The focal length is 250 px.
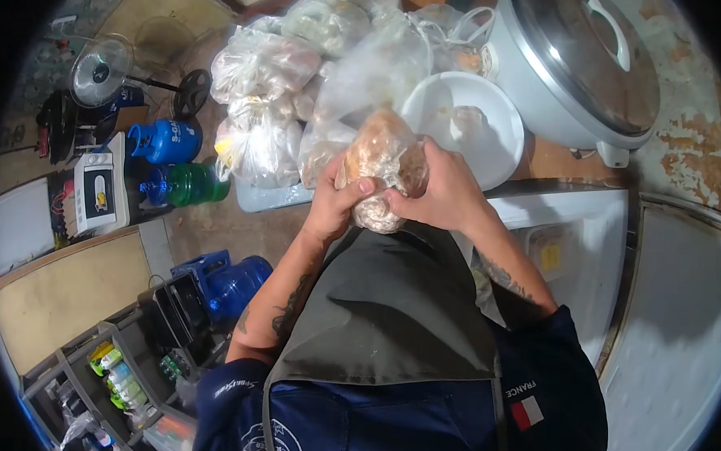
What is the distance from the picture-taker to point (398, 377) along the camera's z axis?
173 millimetres

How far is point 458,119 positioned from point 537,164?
0.821 ft

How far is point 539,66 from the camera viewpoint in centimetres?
27.4

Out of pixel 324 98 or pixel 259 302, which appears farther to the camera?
pixel 324 98

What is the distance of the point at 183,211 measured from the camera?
1660 mm

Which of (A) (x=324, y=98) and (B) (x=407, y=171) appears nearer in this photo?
(B) (x=407, y=171)

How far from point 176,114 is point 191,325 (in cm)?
163.8

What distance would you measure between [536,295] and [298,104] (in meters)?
0.583

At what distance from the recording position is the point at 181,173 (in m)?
1.134

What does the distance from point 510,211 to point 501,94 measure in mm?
274

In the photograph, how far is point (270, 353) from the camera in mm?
291

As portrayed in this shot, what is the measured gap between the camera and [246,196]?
66.3cm

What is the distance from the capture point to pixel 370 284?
29.0 cm

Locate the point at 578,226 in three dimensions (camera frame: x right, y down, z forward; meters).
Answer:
(0.731, -0.009, 0.607)

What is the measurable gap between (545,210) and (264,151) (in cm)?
75.9

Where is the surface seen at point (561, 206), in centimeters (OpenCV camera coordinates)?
(52.2, -5.8, 50.1)

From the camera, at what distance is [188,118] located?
4.803ft

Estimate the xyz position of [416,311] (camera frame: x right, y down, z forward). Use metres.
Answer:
(0.056, 0.087, 0.238)

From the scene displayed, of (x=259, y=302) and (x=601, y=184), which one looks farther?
(x=601, y=184)

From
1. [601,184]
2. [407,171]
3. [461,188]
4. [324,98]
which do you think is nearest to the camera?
[461,188]

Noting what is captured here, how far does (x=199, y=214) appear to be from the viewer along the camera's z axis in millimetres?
1612

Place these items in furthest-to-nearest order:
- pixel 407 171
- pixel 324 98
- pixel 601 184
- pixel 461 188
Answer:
pixel 601 184 → pixel 324 98 → pixel 407 171 → pixel 461 188

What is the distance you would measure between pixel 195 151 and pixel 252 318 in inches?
71.37
